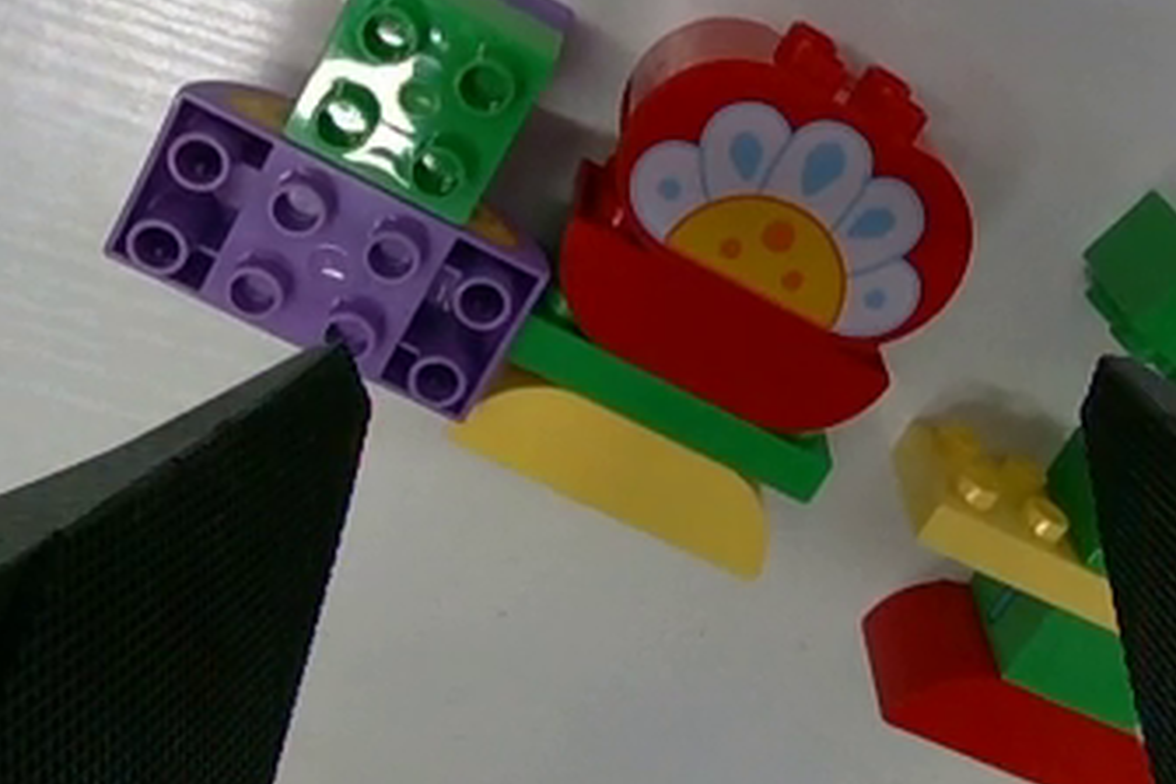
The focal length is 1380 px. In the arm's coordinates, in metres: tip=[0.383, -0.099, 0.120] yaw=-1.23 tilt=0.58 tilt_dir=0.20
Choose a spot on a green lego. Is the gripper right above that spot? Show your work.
Green lego: pixel (1170, 299)
Going straight down, the gripper lands at: (697, 171)
Error right in the picture ≈ 0.082 m
Error up in the picture ≈ -0.026 m
Picture right, in the arm's axes = (cos(yaw), sin(yaw)) = (cos(-1.23), sin(-1.23)) = (0.334, -0.942)
Picture up, in the arm's axes = (-sin(yaw), cos(yaw)) = (0.942, 0.334)
Move = error right × picture right + error up × picture up = 0.082 × (0.334, -0.942) + (-0.026) × (0.942, 0.334) = (0.003, -0.086) m
Target = tip + move = (0.383, -0.099) + (0.003, -0.086) = (0.386, -0.185) m
Length of the move = √(0.003² + (-0.086)²) = 0.086 m
Lined up (within 0.02 m)? 0.086 ≥ 0.02, so no
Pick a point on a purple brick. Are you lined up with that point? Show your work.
Purple brick: pixel (253, 222)
Going straight down, the gripper lands at: (697, 171)
Error right in the picture ≈ -0.071 m
Error up in the picture ≈ -0.005 m
Picture right, in the arm's axes = (cos(yaw), sin(yaw)) = (cos(-1.23), sin(-1.23)) = (0.334, -0.942)
Picture up, in the arm's axes = (-sin(yaw), cos(yaw)) = (0.942, 0.334)
Move = error right × picture right + error up × picture up = -0.071 × (0.334, -0.942) + (-0.005) × (0.942, 0.334) = (-0.028, 0.065) m
Target = tip + move = (0.383, -0.099) + (-0.028, 0.065) = (0.355, -0.034) m
Length of the move = √((-0.028)² + 0.065²) = 0.071 m
Lined up (within 0.02 m)? 0.071 ≥ 0.02, so no
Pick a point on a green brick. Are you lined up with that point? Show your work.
Green brick: pixel (1051, 656)
Going straight down, the gripper lands at: (697, 171)
Error right in the picture ≈ 0.067 m
Error up in the picture ≈ -0.101 m
Picture right, in the arm's axes = (cos(yaw), sin(yaw)) = (cos(-1.23), sin(-1.23)) = (0.334, -0.942)
Picture up, in the arm's axes = (-sin(yaw), cos(yaw)) = (0.942, 0.334)
Move = error right × picture right + error up × picture up = 0.067 × (0.334, -0.942) + (-0.101) × (0.942, 0.334) = (-0.073, -0.097) m
Target = tip + move = (0.383, -0.099) + (-0.073, -0.097) = (0.310, -0.196) m
Length of the move = √((-0.073)² + (-0.097)²) = 0.121 m
Lined up (within 0.02 m)? 0.121 ≥ 0.02, so no
